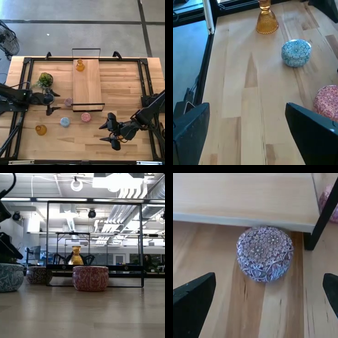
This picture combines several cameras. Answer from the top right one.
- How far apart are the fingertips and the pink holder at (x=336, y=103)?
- 198mm
